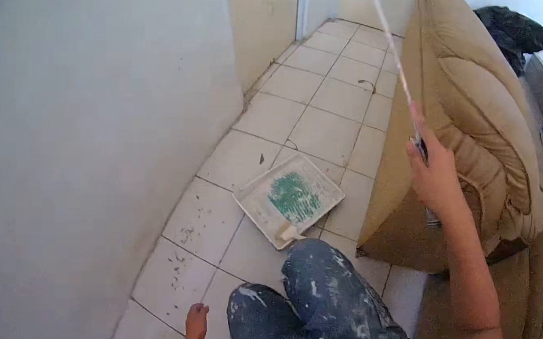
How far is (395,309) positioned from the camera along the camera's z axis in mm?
742

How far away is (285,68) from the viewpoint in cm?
149.3

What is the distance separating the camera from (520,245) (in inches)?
13.50

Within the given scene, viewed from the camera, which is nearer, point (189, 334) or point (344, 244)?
point (189, 334)

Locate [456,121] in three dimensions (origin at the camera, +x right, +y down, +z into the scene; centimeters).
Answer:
(27.4, -8.0, 29.2)

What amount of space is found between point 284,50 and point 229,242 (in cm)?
131.8

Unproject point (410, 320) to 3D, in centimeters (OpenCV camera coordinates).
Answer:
(52.1, 58.6, 71.6)

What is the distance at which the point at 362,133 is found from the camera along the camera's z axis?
1162 mm

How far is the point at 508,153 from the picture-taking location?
245 millimetres

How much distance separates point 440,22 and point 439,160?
417 millimetres

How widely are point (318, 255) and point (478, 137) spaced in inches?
15.43

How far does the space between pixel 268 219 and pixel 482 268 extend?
2.490 feet

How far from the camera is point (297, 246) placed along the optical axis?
54.4cm

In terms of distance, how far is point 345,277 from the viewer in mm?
464

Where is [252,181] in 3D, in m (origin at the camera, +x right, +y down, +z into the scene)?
(-0.081, 0.051, 1.040)

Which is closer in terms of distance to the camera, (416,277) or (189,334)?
(189,334)

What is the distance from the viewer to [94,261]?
2.430ft

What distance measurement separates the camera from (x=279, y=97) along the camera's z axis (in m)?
1.348

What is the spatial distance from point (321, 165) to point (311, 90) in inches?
21.63

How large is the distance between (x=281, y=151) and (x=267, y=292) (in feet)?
2.149
